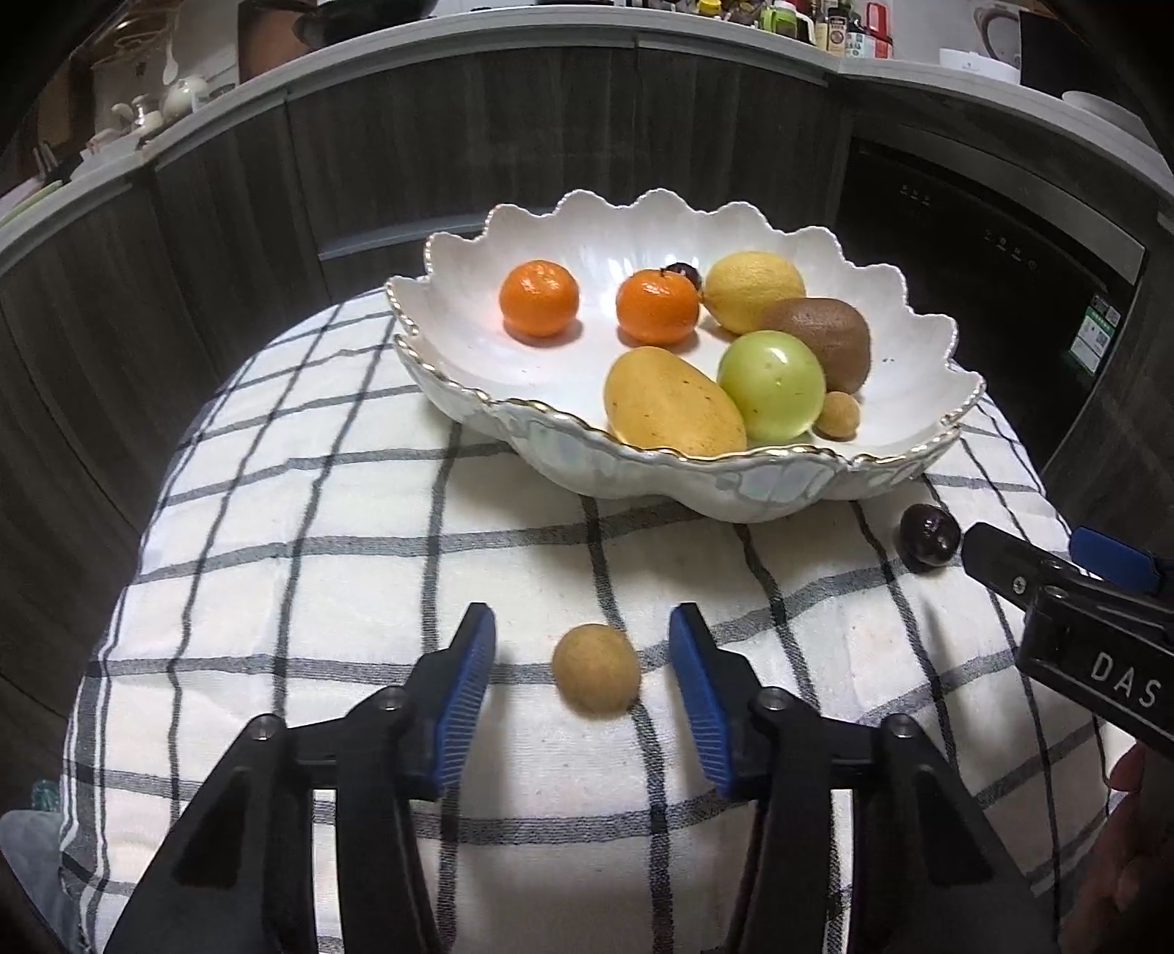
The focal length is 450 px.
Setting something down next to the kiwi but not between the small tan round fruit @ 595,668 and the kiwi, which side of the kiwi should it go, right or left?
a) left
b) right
b

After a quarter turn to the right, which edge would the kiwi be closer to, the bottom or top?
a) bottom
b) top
a

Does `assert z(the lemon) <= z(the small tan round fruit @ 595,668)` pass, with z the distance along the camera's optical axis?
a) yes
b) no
b

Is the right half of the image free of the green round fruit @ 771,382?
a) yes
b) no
b

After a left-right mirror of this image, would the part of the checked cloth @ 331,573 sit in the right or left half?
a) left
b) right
b

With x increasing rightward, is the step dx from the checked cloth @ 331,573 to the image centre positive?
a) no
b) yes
b

